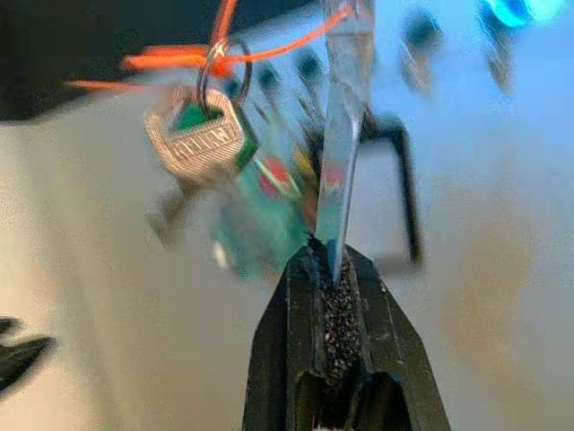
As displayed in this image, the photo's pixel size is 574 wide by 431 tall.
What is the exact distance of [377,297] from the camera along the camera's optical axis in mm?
81

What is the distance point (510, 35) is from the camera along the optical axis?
0.185 metres

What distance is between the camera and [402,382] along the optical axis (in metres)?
0.065

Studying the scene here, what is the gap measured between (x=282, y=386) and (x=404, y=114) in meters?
0.202

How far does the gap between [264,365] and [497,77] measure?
0.655 ft

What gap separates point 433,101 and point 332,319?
18.4 cm

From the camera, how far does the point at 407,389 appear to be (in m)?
0.064

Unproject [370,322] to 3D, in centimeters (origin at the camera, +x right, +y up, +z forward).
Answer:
(1.7, -2.3, 7.5)

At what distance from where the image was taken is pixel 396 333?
0.241 feet

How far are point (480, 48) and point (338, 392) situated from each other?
200 millimetres

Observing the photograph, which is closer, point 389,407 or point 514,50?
point 389,407

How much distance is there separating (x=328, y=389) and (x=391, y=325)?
1.8 centimetres

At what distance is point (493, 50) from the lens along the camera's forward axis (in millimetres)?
191

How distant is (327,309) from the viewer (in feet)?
0.251

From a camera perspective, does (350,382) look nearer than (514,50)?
Yes

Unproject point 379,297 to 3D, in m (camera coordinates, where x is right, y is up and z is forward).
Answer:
(0.021, -0.019, 0.081)

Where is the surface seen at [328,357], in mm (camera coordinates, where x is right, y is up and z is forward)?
(8, -27, 68)

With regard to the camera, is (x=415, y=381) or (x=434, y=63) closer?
(x=415, y=381)

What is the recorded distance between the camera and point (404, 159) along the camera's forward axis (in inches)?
9.15

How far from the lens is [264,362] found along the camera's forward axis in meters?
0.068

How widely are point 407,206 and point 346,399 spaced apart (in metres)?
0.185
